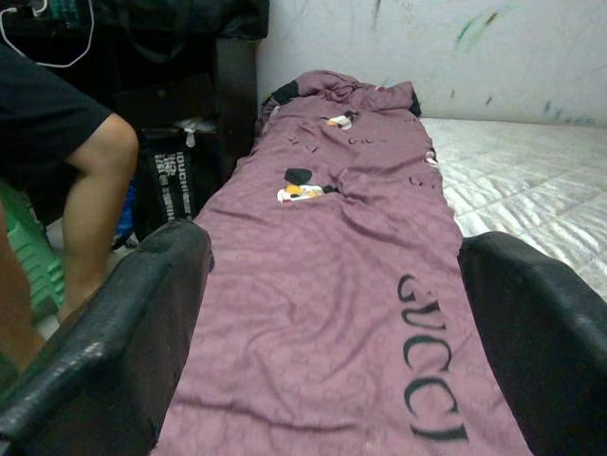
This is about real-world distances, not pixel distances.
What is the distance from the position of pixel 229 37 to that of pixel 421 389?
92.3cm

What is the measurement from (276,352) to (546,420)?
30.0 cm

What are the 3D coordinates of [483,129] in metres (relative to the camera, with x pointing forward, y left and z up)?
(1.181, -0.555, 0.290)

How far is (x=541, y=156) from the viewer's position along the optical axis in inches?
37.64

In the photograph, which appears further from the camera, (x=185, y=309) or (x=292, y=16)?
(x=292, y=16)

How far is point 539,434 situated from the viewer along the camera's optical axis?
2.77 inches

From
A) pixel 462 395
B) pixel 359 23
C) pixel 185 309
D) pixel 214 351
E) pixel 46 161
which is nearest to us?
pixel 185 309

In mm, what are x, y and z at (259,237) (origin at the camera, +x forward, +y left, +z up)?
(546, 61, -20)

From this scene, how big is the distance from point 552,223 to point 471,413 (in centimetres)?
47.4

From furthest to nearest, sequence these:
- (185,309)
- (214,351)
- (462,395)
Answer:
(214,351) > (462,395) > (185,309)

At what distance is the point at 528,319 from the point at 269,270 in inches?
16.15

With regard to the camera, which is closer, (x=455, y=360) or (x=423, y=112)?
(x=455, y=360)

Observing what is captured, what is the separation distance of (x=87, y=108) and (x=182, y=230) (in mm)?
823

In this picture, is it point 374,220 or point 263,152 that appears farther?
point 263,152

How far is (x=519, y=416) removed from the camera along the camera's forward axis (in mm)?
77

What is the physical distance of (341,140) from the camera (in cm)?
91.9

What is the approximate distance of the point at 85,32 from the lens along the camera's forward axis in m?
0.97

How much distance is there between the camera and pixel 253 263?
0.48 metres

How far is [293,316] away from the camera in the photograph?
15.56 inches

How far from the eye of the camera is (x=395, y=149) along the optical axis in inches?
34.46

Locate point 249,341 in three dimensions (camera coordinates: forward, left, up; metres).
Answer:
(0.360, 0.049, -0.109)

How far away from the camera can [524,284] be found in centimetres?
7.3

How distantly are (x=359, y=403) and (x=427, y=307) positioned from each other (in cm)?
14.1
